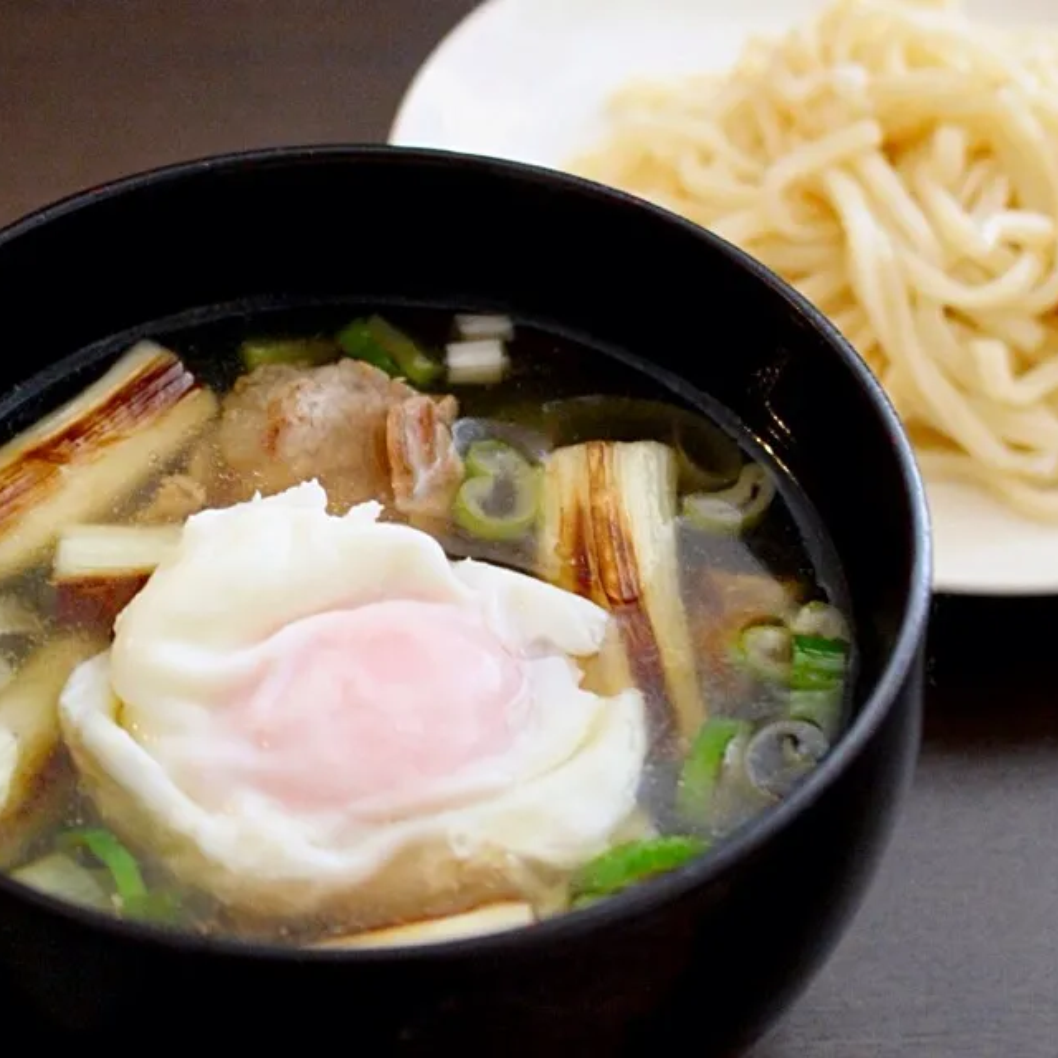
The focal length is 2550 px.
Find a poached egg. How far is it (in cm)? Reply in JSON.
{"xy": [352, 719], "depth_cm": 32.7}
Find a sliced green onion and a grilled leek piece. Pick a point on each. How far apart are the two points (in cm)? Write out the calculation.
Sliced green onion: at (633, 865), depth ≈ 31.0 cm
Grilled leek piece: at (66, 465), depth ≈ 36.8 cm
Difference across the image ≈ 9.3 cm
Depth difference = 36.8 − 31.0 = 5.8 cm
Distance = √(difference across the image² + depth difference²) = √(9.3² + 5.8²) = 11.0 cm
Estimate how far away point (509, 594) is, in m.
0.344
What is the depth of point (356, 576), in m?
0.342
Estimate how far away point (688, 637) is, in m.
0.349
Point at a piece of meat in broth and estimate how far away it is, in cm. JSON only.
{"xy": [338, 437], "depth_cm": 37.5}
